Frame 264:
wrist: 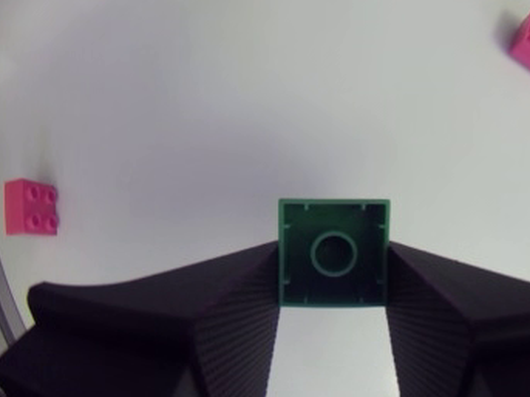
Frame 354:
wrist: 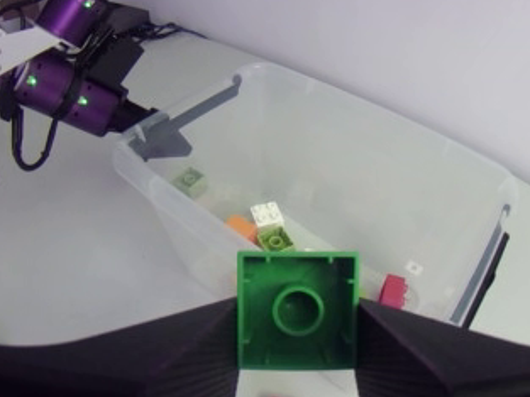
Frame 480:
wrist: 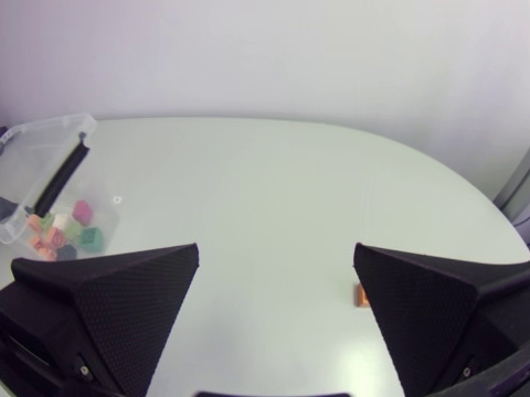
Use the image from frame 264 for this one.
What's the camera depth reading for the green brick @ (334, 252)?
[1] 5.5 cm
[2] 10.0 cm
2
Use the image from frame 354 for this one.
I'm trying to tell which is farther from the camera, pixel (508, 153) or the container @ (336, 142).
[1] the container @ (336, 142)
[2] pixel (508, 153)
2
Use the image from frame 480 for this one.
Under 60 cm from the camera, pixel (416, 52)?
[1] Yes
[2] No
1
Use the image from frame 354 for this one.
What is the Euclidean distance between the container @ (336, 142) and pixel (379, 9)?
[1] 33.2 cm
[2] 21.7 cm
1
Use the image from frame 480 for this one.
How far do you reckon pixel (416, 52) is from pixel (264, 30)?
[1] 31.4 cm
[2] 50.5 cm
1
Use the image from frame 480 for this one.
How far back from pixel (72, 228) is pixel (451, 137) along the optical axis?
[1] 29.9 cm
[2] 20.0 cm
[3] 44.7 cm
2
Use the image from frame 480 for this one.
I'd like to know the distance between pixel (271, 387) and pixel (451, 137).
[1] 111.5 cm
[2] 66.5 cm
2
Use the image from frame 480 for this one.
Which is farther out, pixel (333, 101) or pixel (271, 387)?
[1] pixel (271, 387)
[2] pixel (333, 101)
2
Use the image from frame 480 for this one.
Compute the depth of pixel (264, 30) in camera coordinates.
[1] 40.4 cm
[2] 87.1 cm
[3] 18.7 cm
1
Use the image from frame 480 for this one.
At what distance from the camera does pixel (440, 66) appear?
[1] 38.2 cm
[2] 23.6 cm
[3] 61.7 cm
1
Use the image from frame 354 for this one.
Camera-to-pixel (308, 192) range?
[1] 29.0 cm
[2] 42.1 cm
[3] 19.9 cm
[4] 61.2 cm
2
